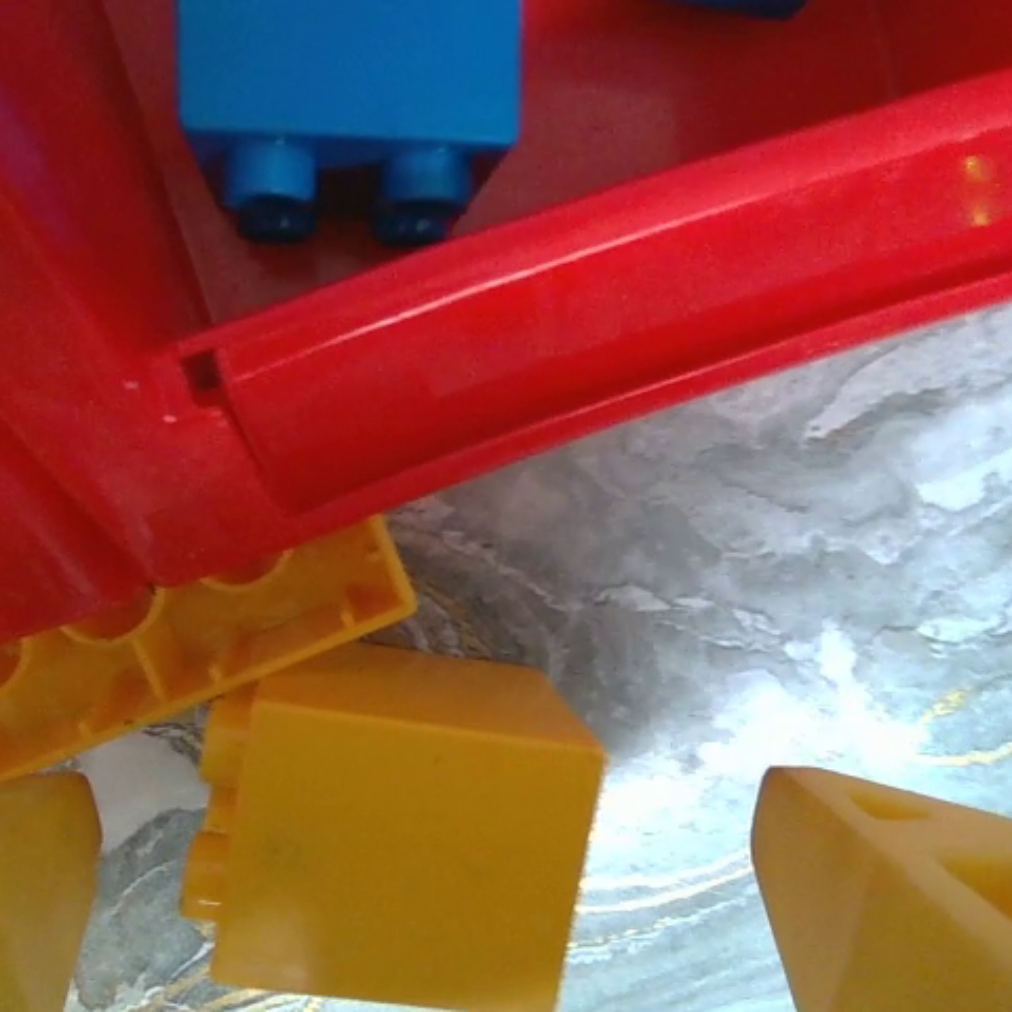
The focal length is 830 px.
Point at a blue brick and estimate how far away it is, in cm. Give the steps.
Position in the image: (348, 85)
Endpoints: (180, 123), (519, 123)
Apparent span = 519 - 180 = 339 px
Real span ≈ 3.1 cm
Distance = focal length · real span / apparent span = 830 · 3.1 / 339 = 7.6 cm
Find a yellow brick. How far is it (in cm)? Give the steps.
Position in the image: (401, 844)
Endpoints: (210, 801), (585, 857)
Apparent span = √((585 - 210)² + (857 - 801)²) = 379 px
Real span ≈ 4.2 cm
Distance = focal length · real span / apparent span = 830 · 4.2 / 379 = 9.2 cm
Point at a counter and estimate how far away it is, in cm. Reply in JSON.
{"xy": [781, 570], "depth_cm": 12.1}
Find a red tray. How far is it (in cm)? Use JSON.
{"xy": [612, 317], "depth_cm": 7.3}
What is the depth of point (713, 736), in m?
0.123
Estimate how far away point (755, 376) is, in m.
0.083
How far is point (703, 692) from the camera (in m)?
0.122
